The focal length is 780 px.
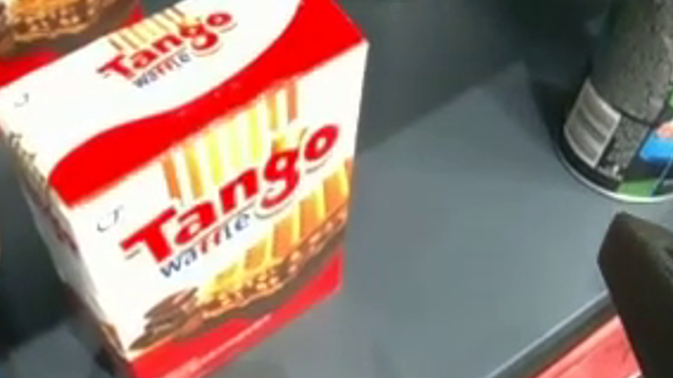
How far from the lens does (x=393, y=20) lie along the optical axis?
17.57 inches

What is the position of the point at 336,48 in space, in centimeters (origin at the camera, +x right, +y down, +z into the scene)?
(-0.1, -3.9, 23.1)

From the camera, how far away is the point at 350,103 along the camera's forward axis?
0.821ft

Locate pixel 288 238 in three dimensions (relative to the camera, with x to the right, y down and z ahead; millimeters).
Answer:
(-17, 17, 278)

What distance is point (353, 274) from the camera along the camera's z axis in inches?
13.62

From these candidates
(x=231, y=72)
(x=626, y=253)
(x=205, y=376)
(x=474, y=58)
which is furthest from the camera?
(x=474, y=58)

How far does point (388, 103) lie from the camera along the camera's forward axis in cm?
41.0

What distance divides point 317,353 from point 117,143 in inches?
5.97

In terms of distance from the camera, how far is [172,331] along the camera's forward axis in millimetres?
263

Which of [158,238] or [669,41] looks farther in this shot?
[669,41]

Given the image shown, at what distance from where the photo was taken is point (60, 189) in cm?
19.1

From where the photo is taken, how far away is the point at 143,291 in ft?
0.770

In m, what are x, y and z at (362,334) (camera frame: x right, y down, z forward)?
(0.010, 0.060, 0.329)

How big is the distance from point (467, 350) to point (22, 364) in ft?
0.592

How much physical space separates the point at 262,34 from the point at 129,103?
4.4 cm

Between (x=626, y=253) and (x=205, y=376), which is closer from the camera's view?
(x=626, y=253)

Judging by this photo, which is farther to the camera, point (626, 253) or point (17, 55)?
point (17, 55)

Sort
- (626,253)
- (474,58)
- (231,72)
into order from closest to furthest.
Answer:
1. (626,253)
2. (231,72)
3. (474,58)

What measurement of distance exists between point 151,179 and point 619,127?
228mm

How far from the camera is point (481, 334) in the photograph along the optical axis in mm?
336

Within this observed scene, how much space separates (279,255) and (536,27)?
241 mm

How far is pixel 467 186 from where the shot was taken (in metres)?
0.383

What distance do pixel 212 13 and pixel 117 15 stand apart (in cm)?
16.8
